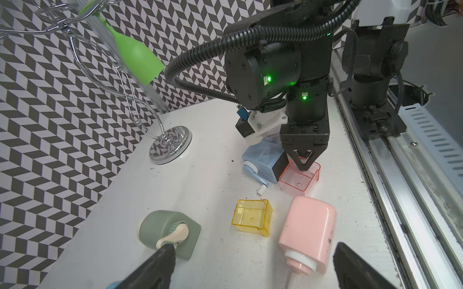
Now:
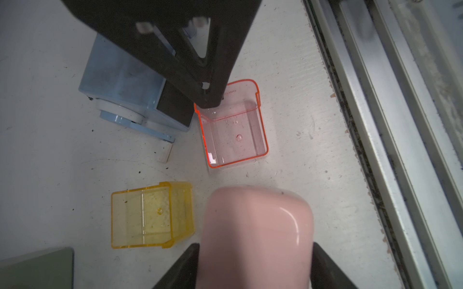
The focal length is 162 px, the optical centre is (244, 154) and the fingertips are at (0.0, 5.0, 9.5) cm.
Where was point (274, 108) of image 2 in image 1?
[326, 181]
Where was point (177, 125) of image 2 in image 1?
[273, 178]
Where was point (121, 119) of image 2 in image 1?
[251, 170]
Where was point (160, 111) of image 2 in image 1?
[272, 169]
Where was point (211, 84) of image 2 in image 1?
[306, 162]
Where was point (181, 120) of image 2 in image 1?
[276, 177]
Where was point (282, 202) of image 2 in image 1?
[322, 202]
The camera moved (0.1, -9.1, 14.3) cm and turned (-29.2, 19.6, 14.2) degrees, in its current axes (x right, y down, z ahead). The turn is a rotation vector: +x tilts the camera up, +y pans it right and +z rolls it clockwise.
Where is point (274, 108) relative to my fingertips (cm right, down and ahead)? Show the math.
In image 1: (326, 181)
Lens distortion: small, but non-square pixels can throw off triangulation
Depth: about 15.8 cm
Right of the camera: about 2.9 cm
Down from the camera: about -4.2 cm
Offset = (right, down, depth) - fingertips = (2.9, -4.2, 15.8) - (0.0, 5.0, 9.5) = (2.9, -9.2, 6.3) cm
Would the fingertips close on that exact spot? no
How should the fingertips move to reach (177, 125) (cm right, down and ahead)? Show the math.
In image 1: (273, 178)
Lens distortion: small
With the camera's turn undone = (273, 178) rotated by (29.2, -19.6, -14.2) degrees = (211, 91)
Shift in x = 211 - 177 = 34 px
Pixels from centre = 211 - 244 = -33 px
Depth = (focal length * move right - pixels from centre * move ahead) / shift = (162 * 0.1 - (-33) * 14.3) / 34 = (16.2 - (-471.9)) / 34 = 488.1 / 34 = 14.4 cm
Right of the camera: about -6.0 cm
Down from the camera: about -2.4 cm
Offset = (right, down, depth) - fingertips = (-6.0, -2.4, 14.4) - (0.0, 5.0, 9.5) = (-6.0, -7.4, 4.9) cm
Would the fingertips close on that exact spot? no
